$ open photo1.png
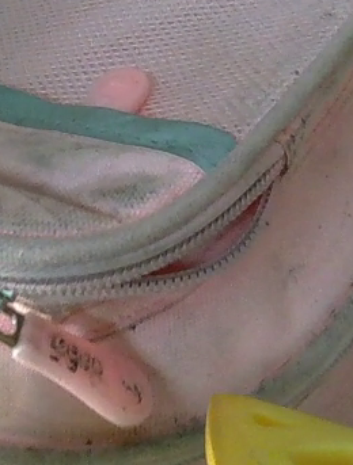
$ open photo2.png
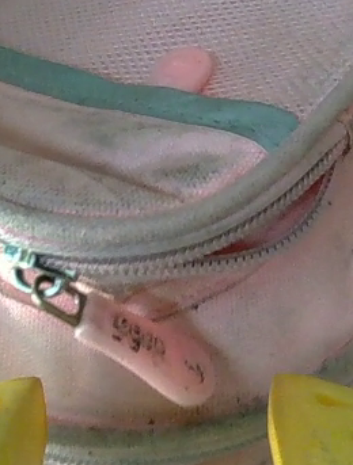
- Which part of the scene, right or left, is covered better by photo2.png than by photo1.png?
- left
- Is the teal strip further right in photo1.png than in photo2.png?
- no
